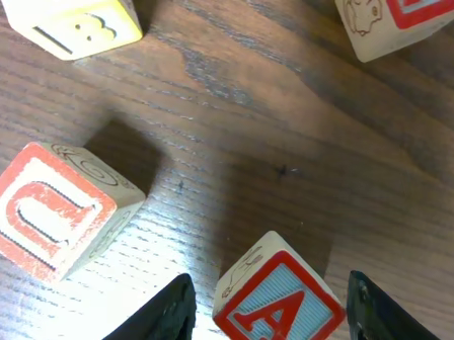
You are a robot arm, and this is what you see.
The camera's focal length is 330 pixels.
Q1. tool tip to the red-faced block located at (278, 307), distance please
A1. 0.2 inches.

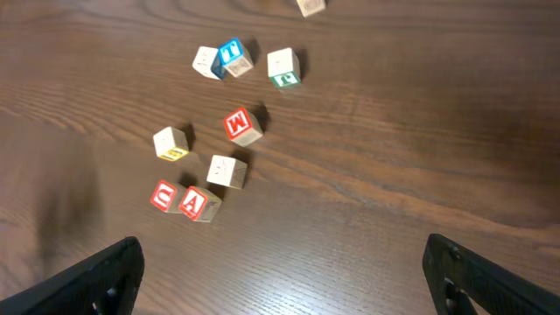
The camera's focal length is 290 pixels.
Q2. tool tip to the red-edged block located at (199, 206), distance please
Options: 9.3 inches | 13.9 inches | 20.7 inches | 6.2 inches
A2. 9.3 inches

